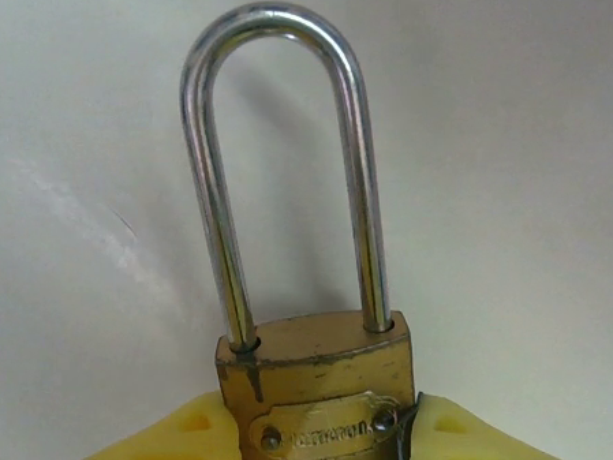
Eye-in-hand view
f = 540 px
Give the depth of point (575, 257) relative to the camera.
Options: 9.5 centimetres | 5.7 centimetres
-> 9.5 centimetres
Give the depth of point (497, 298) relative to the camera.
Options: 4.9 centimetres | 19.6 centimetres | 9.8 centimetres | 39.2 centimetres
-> 9.8 centimetres
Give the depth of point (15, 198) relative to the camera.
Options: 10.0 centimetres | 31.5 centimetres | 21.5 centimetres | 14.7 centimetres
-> 10.0 centimetres
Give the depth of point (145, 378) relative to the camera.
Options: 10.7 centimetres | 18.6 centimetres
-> 10.7 centimetres
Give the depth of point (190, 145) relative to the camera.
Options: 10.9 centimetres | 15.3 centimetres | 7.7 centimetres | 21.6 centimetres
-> 7.7 centimetres
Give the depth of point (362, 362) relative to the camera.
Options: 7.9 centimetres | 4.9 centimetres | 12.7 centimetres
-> 7.9 centimetres
